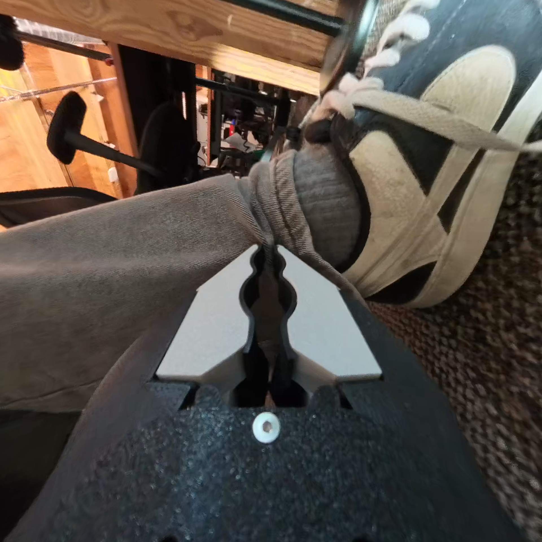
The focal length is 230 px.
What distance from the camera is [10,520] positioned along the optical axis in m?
0.25

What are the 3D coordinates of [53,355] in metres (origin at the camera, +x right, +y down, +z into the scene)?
(-0.161, 0.063, 0.169)

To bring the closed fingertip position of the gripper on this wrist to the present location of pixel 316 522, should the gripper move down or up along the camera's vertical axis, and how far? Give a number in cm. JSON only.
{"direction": "down", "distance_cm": 5.7}

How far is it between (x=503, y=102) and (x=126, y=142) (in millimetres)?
6368

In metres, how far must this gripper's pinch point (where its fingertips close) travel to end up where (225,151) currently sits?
3.45

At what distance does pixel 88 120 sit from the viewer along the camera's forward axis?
412.0 cm

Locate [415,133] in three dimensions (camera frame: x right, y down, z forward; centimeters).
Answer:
(7.2, -6.9, 11.4)

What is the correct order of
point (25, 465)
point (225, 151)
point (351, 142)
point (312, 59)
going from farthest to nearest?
point (225, 151) > point (312, 59) > point (25, 465) > point (351, 142)

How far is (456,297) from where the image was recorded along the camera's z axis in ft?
0.54

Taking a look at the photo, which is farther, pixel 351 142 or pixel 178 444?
pixel 351 142

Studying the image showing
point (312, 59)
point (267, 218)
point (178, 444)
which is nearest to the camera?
point (178, 444)

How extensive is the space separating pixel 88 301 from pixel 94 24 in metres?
0.86

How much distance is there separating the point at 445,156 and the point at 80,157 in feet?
19.42

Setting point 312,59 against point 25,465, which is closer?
point 25,465

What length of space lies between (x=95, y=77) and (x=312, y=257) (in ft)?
19.63

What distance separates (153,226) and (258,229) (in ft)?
0.23

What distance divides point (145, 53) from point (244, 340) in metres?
1.46

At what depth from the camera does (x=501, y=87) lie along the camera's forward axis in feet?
0.35

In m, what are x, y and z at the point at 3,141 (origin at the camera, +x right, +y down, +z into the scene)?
(-3.406, -1.655, 2.895)

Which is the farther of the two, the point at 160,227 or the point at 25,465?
the point at 25,465

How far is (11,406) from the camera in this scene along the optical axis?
193 mm

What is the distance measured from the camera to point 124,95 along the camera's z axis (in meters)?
0.94

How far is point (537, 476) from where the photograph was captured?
0.360 ft

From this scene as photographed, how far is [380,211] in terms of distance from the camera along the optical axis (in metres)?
0.13

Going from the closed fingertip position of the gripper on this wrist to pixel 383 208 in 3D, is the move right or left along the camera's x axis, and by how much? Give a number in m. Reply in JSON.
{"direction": "right", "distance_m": 0.064}

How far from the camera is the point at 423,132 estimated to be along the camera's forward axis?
0.11 m

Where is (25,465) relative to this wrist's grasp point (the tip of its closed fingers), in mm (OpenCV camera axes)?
(-298, 252, 124)
